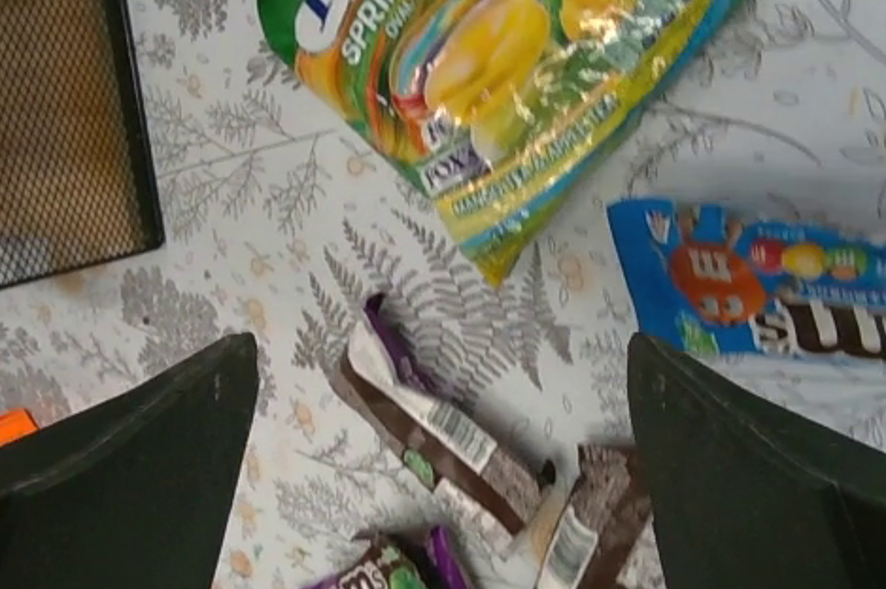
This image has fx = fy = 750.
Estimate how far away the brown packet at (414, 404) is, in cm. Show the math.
Real size ≈ 10.5 cm
Edges: (349, 340), (530, 520)
Size in the image = √((530 − 349)² + (520 − 340)²) = 255 px
Depth = focal length × real size / size in the image = 750 × 10.5 / 255 = 30.9 cm
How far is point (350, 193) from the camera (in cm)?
33.0
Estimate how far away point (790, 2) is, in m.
0.218
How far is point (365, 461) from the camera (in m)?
0.368
